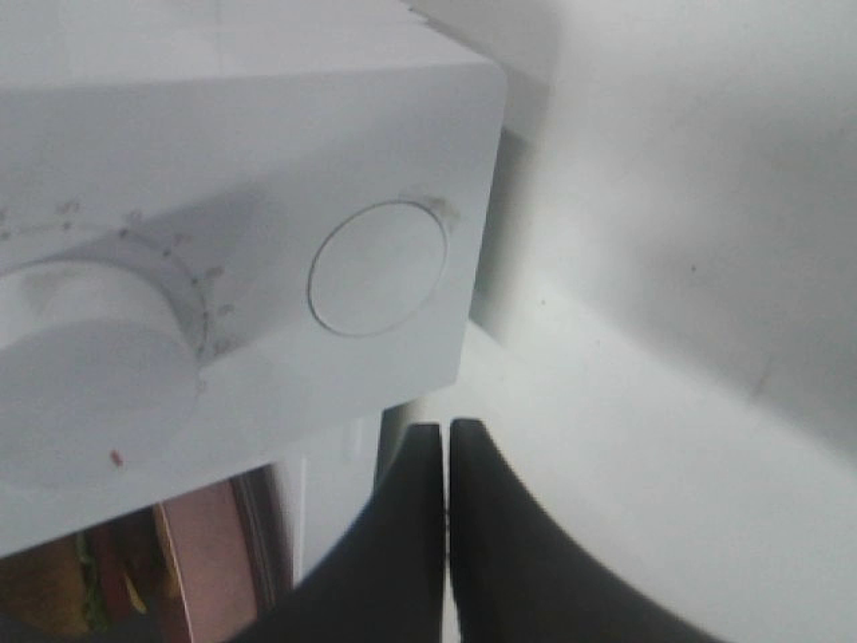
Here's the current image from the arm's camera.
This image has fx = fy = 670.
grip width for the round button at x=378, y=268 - 1.3 inches
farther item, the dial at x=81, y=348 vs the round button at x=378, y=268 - the round button
